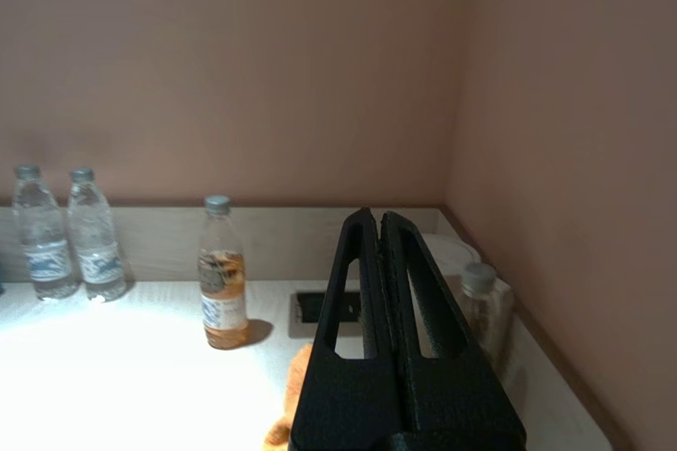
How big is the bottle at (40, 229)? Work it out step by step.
True size ≈ 23.2 cm
Edge pixels: (26, 165), (56, 298)
Size in the image = √((56 - 26)² + (298 - 165)²) = 136 px
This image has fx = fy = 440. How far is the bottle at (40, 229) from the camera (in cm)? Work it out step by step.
Distance = focal length × true size / size in the image = 440 × 23.2 / 136 = 75.1 cm
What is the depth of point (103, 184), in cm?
75.6
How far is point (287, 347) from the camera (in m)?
0.67
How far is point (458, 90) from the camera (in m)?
0.71
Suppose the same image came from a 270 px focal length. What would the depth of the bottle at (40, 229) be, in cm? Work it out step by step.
Distance = focal length × true size / size in the image = 270 × 23.2 / 136 = 46.1 cm
